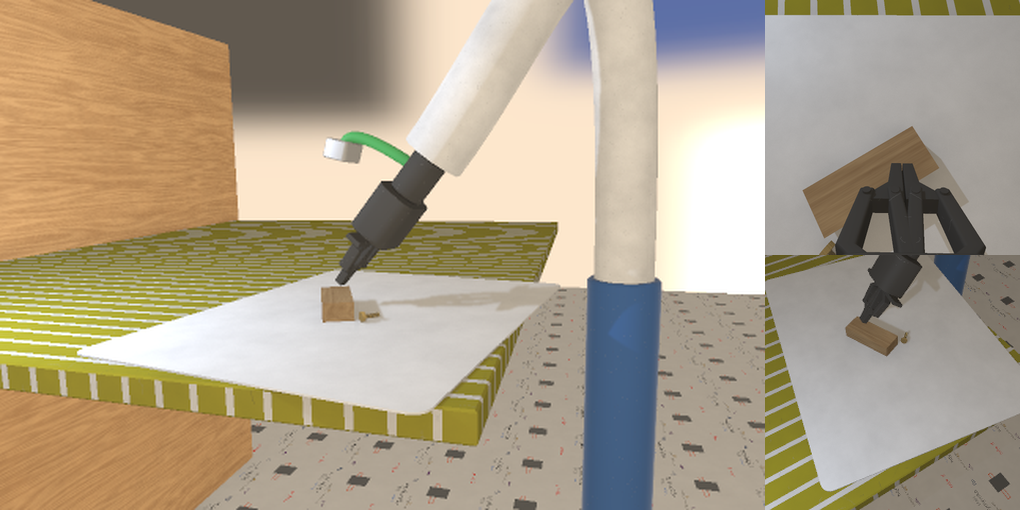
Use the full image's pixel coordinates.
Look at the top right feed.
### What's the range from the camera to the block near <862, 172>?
15.2cm.

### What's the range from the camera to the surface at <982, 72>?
19.3cm.

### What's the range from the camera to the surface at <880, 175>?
15.1cm.

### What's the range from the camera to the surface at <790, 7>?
21.9cm.

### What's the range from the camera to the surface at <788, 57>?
20.2cm.

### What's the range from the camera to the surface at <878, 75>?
19.5cm.

